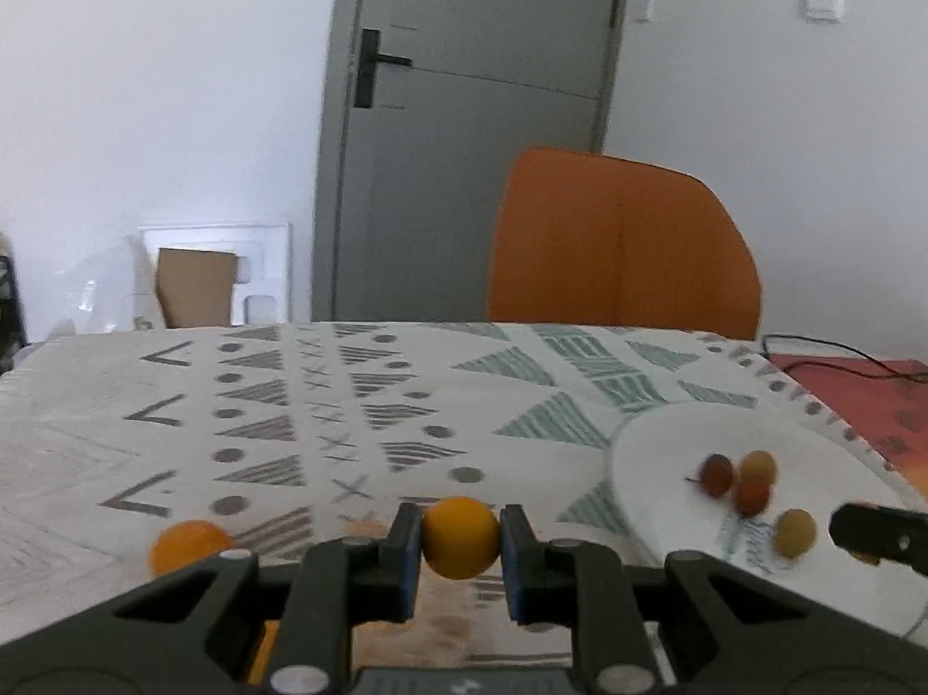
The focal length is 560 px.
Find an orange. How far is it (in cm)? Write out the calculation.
Pixel: (459, 526)
Opposite edges: (461, 497), (461, 579)
Size in the image = 579 − 497 = 82 px
Physical size ≈ 2.1 cm
Distance from the camera = focal length × physical size / size in the image = 560 × 2.1 / 82 = 14.3 cm
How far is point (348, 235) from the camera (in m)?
1.569
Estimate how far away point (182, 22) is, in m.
1.126
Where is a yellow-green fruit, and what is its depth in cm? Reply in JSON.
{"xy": [796, 533], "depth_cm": 26.0}
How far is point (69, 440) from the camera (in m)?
0.276
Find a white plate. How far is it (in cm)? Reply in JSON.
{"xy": [662, 448], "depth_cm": 31.3}
